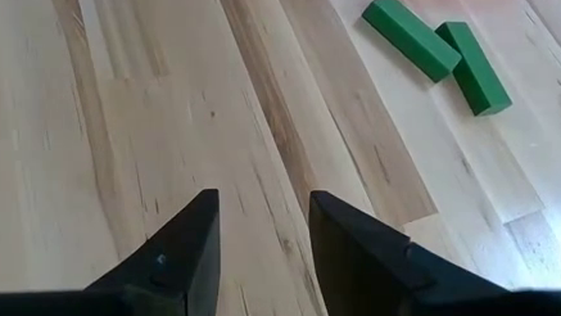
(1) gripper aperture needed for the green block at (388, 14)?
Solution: about 2.6 cm
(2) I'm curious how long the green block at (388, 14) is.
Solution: about 7.2 cm
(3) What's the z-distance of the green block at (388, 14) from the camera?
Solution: about 29.7 cm
